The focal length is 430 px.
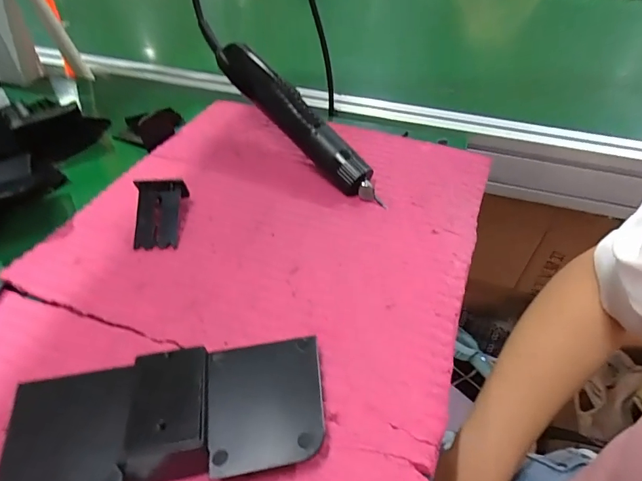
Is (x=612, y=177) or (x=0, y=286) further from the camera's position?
(x=612, y=177)

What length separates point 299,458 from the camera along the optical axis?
0.716ft

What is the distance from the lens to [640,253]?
26.2 centimetres

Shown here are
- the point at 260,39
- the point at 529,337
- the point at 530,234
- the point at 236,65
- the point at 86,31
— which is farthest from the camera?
the point at 260,39

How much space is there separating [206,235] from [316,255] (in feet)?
0.301

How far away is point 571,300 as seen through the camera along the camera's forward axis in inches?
14.41

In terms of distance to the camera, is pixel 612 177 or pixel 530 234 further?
pixel 530 234

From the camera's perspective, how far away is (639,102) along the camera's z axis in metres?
1.230

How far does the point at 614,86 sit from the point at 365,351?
131.8 centimetres

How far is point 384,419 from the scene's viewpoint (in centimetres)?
24.8

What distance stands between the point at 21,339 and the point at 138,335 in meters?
0.073

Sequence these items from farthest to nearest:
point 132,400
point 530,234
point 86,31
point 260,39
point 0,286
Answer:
point 260,39 > point 86,31 > point 530,234 > point 0,286 > point 132,400

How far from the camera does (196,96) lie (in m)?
0.548

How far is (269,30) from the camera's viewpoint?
4.337 ft

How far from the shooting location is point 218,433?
227 mm

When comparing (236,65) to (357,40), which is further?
(357,40)

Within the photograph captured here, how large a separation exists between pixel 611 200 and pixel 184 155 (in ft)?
1.546

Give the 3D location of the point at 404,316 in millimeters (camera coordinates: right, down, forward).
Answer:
(59, 53, 299)

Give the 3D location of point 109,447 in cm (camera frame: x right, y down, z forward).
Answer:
(-10.4, 10.2, 21.9)

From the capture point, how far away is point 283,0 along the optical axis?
1137mm

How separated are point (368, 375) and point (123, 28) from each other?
132.1 centimetres

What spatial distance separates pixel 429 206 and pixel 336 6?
81.6cm

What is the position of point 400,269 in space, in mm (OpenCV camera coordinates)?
(61, 22, 329)
